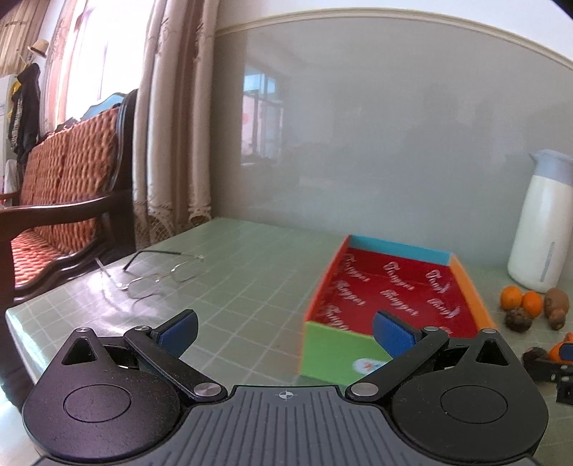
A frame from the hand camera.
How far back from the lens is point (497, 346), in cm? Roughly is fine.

The camera is 7 cm from point (497, 346).

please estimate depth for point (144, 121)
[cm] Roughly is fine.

I'd estimate 54 cm.

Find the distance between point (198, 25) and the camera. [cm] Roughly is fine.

Approximately 49 cm.

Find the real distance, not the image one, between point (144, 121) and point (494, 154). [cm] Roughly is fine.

Estimated: 81 cm.

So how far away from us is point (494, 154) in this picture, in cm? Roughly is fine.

Looks like 41 cm.

